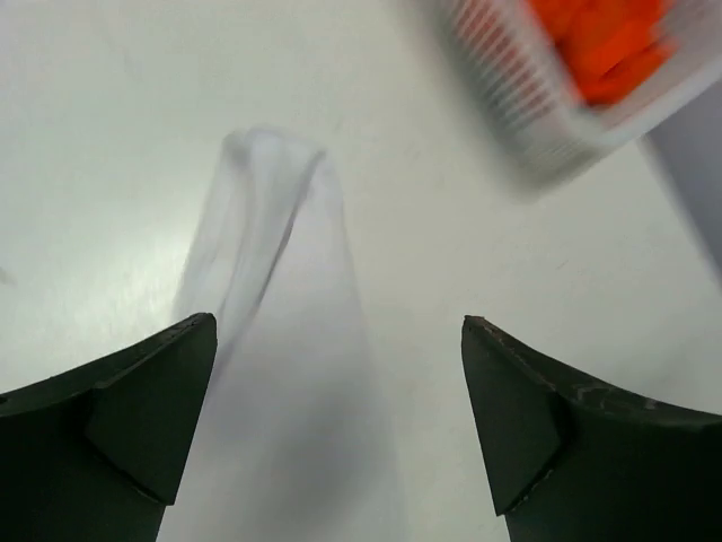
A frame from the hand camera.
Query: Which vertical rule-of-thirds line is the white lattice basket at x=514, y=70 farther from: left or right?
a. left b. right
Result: a
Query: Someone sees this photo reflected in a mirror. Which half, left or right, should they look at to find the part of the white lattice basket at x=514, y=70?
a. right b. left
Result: b
